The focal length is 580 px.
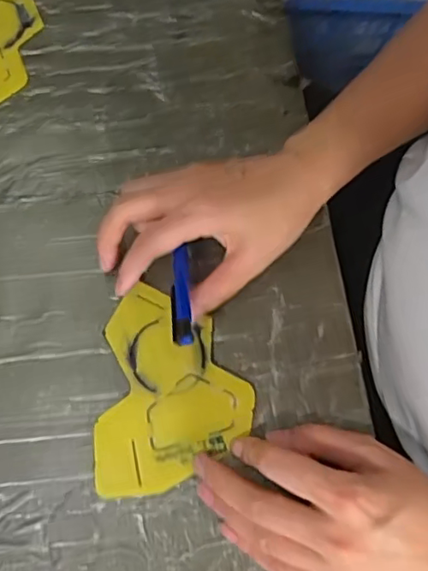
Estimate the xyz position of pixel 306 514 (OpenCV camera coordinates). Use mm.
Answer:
(47, 117, 314)

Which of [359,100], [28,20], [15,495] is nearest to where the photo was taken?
[15,495]

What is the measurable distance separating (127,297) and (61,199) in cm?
9.0

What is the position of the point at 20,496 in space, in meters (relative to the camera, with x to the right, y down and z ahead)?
(-0.118, 0.125, 0.351)

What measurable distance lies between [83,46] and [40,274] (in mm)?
185

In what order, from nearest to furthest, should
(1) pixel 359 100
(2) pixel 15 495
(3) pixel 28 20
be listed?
1. (2) pixel 15 495
2. (1) pixel 359 100
3. (3) pixel 28 20

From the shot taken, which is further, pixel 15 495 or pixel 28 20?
pixel 28 20

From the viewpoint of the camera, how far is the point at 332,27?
724 mm

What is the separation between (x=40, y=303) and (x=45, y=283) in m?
0.014

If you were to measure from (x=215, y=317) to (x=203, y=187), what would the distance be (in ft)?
0.290

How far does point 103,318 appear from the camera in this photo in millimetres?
378

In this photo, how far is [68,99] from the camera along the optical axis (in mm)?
417

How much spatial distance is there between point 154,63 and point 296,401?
0.268m

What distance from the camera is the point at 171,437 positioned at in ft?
1.188

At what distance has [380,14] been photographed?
686 millimetres

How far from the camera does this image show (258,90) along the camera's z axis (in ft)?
1.412

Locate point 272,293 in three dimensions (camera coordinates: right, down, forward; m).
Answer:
(0.038, 0.003, 0.392)

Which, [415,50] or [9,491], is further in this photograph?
[415,50]

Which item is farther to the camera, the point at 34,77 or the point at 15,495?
the point at 34,77

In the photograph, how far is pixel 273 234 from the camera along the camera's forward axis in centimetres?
36.2

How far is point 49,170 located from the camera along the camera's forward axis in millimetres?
404

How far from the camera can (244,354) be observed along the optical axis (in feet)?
1.247

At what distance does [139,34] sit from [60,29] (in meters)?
0.063
